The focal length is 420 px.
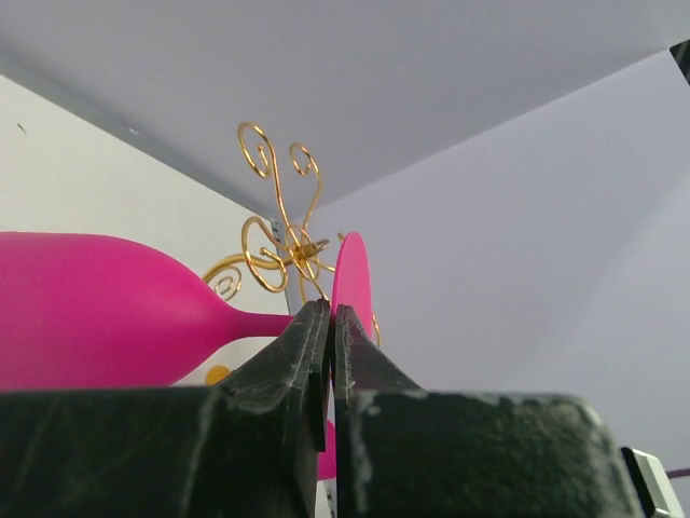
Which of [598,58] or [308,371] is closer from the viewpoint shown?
[308,371]

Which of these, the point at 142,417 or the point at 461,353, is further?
the point at 461,353

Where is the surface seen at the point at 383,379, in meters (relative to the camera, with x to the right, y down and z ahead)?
(0.006, 0.022, 0.081)

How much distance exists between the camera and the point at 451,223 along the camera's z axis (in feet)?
3.099

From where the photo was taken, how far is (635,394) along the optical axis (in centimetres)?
73.9

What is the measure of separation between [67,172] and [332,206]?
623mm

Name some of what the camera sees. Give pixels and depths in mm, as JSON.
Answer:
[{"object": "thin foot disc", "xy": [352, 284], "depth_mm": 157}]

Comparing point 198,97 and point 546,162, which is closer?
point 198,97

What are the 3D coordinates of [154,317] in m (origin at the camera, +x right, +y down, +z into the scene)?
(-0.059, 0.017, 0.127)

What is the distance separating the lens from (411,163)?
1008 millimetres

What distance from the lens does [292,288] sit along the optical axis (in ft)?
3.418

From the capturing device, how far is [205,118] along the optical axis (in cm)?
73.7

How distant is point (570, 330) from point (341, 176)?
23.13 inches

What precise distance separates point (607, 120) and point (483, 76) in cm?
28.6

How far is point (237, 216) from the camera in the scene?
918 millimetres

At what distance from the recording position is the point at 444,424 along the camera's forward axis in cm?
3.2

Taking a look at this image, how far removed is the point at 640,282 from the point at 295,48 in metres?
0.732

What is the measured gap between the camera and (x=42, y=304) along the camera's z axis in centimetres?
11.2
